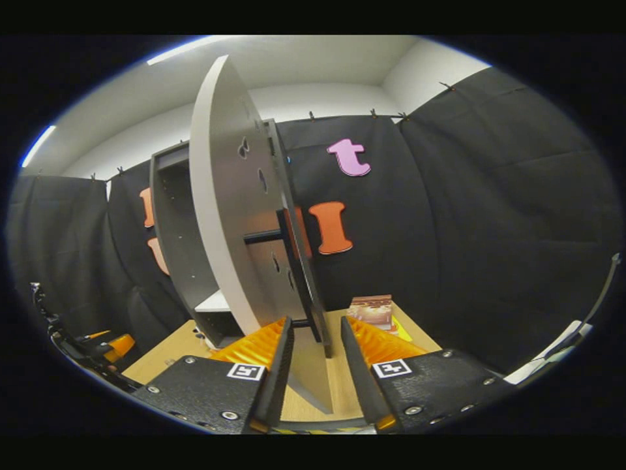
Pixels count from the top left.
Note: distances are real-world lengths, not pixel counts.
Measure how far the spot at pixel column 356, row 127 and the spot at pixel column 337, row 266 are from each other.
1001 mm or so.
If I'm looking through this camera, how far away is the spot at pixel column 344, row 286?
Around 1148 mm.
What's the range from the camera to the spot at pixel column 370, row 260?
The spot at pixel column 370, row 260 sits about 1137 mm away.
